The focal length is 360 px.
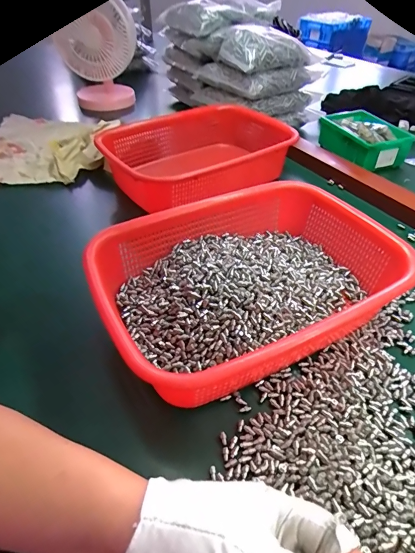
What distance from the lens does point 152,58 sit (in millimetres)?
1199

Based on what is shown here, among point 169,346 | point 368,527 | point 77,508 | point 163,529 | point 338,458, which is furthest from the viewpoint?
point 169,346

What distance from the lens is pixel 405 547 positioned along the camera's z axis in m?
0.22

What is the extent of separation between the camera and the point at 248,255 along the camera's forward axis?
38.6cm

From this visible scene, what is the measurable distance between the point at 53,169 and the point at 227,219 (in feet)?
1.25

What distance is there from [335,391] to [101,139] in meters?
0.47

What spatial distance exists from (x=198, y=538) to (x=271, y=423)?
132 millimetres

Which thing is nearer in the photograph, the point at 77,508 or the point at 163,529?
the point at 163,529

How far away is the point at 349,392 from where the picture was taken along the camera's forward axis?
0.985ft

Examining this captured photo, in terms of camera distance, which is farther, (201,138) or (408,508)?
(201,138)

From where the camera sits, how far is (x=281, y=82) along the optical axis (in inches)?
26.59

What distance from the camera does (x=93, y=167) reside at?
614 mm

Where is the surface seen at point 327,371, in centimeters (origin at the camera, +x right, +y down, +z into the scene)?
(10.7, 8.5, 31.8)

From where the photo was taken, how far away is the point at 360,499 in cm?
23.8

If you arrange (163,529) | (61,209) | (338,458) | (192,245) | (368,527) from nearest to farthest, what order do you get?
(163,529) < (368,527) < (338,458) < (192,245) < (61,209)

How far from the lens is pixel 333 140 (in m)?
0.65

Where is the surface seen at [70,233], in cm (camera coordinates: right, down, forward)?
(-27.8, -8.6, 72.3)

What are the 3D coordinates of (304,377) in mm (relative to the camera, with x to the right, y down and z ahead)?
(86, 90, 315)

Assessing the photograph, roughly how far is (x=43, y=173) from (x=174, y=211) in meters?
0.34

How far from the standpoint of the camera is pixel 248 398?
305mm

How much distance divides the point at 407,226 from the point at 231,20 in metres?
0.53

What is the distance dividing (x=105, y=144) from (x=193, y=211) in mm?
253

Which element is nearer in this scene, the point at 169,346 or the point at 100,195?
the point at 169,346
